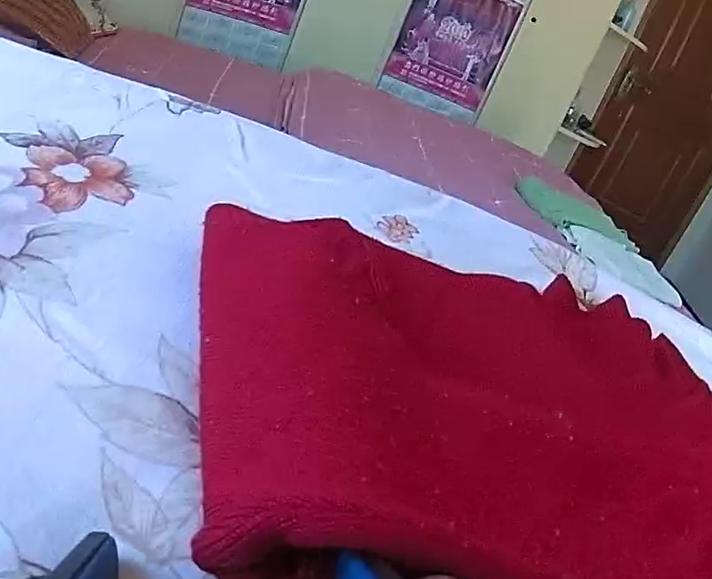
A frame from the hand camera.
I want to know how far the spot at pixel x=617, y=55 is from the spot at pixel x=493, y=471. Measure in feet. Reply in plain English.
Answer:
They're about 9.8 feet apart.
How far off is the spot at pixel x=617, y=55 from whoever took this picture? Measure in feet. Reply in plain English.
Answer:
It's 8.9 feet away.
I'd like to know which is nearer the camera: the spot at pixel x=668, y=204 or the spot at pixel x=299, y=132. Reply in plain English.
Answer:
It's the spot at pixel x=299, y=132.
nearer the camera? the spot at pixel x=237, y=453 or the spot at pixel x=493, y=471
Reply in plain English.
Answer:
The spot at pixel x=237, y=453 is closer to the camera.
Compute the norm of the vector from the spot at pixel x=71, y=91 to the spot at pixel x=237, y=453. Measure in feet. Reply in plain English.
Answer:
Approximately 0.9 feet.
